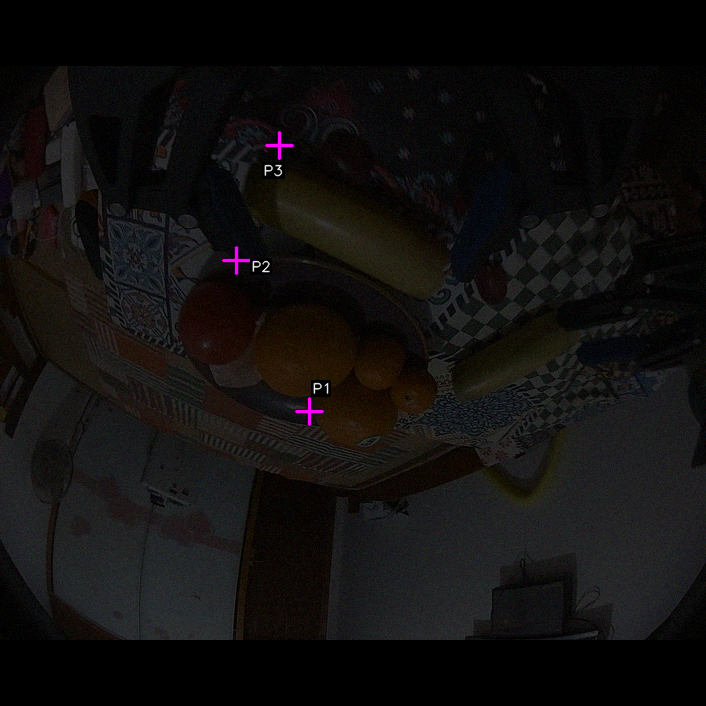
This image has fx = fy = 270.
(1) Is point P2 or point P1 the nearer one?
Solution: Point P2
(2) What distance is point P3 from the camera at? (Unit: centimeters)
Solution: About 10.8 cm
